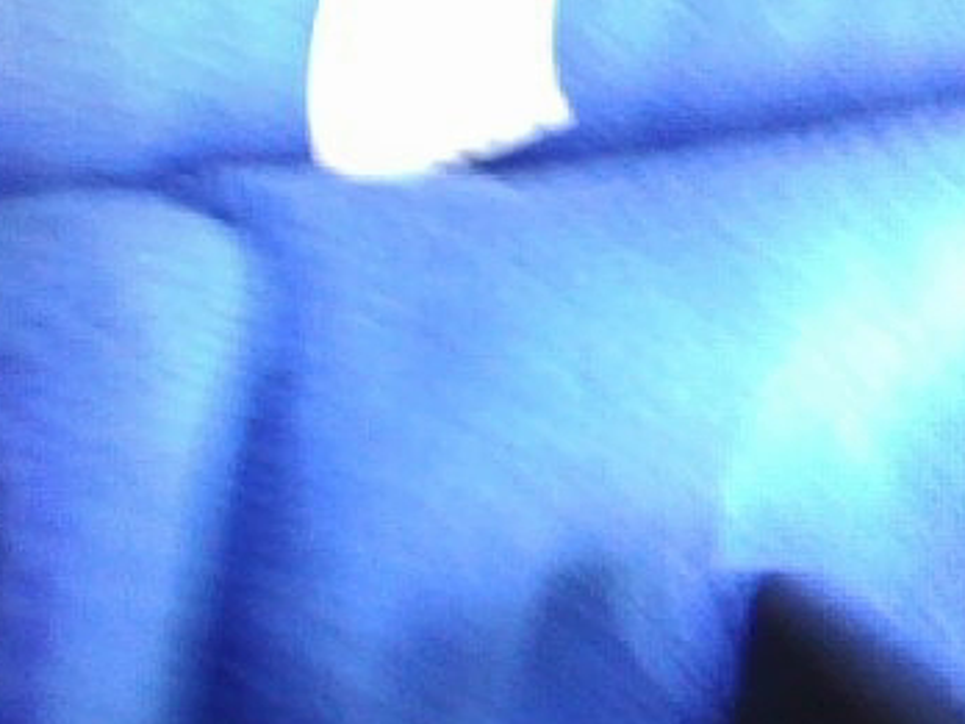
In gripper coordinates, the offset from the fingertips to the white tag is 1.3 cm right, 4.6 cm up and 3.7 cm forward.
